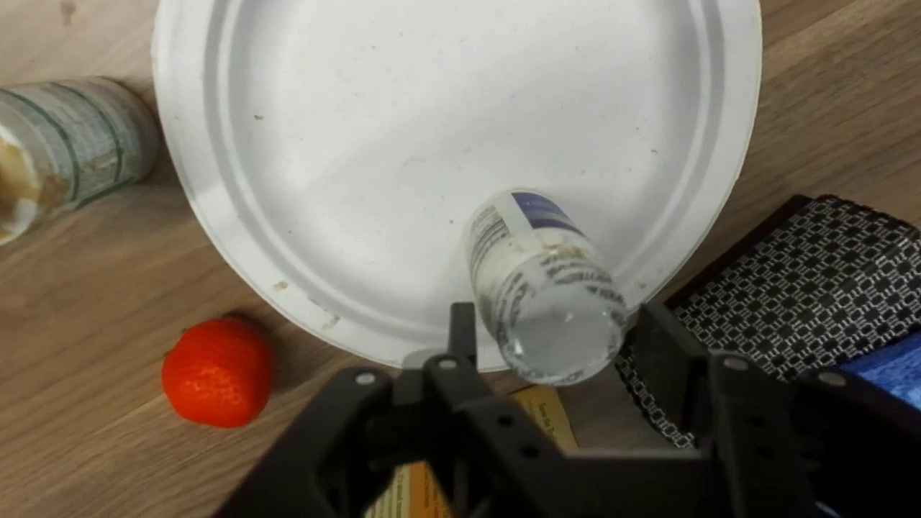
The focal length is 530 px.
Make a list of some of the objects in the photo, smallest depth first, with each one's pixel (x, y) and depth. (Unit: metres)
- black patterned pouch: [823, 281]; 0.193 m
- red strawberry: [219, 372]; 0.207 m
- white paper plate: [338, 156]; 0.214 m

